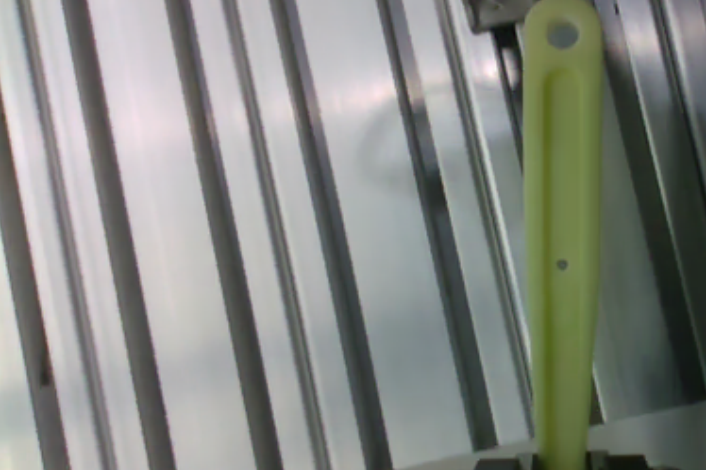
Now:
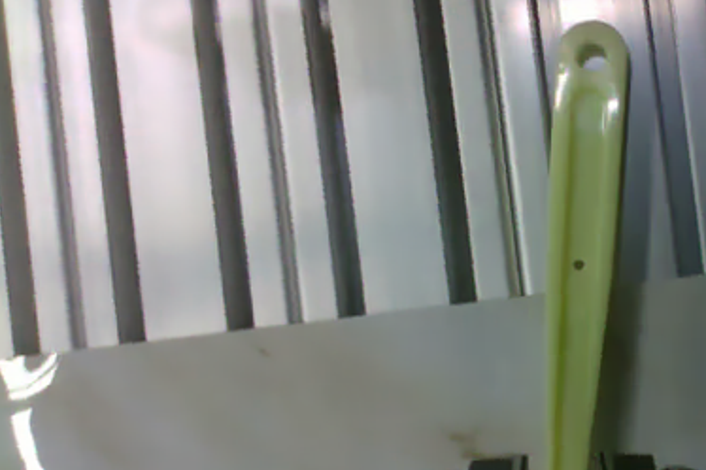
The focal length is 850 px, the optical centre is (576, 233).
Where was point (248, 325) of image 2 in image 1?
[489, 446]
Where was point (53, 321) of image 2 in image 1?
[297, 463]
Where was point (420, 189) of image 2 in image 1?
[641, 299]
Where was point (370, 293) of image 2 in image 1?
[605, 403]
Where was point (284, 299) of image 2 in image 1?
[521, 417]
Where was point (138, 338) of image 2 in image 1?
out of view
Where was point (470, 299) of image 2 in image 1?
[701, 398]
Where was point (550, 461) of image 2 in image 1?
out of view
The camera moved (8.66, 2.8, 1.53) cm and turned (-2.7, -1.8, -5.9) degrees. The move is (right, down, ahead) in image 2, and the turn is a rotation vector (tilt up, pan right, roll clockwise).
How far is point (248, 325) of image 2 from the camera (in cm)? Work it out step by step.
Match in image 1: (489, 446)
Lens distortion: small
Corrected for the turn = (489, 446) rotated by (2.7, 1.8, 5.9) degrees = (498, 395)
Disparity in x = 498 - 248 = 250 px
Pixels from centre = 498 - 576 = -78 px
Depth = (focal length * move right - pixels from centre * move ahead) / disparity = (850 * 8.66 - (-78) * 1.53) / 250 = (7361 - (-119.34)) / 250 = 7480.34 / 250 = 29.9 cm
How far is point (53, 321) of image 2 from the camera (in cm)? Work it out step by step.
Match in image 1: (297, 463)
Lens distortion: small
Corrected for the turn = (297, 463) rotated by (2.7, 1.8, 5.9) degrees = (309, 391)
Disparity in x = 309 - 53 = 256 px
Pixels from centre = 309 - 576 = -267 px
Depth = (focal length * move right - pixels from centre * move ahead) / disparity = (850 * 8.66 - (-267) * 1.53) / 256 = (7361 - (-408.51)) / 256 = 7769.51 / 256 = 30.3 cm
